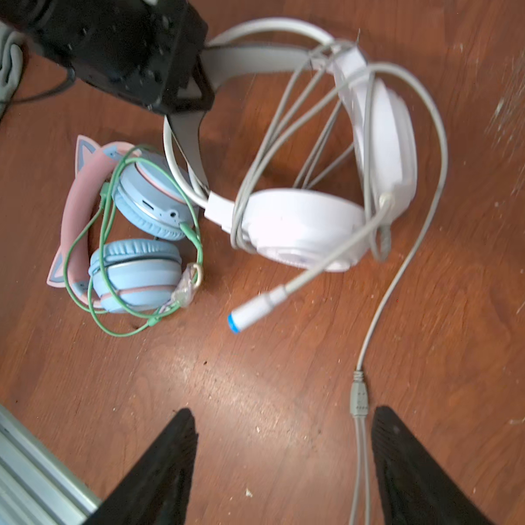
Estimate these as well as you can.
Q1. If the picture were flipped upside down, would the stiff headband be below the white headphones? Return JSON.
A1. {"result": "yes"}

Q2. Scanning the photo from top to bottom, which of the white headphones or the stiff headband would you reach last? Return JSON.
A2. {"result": "the white headphones"}

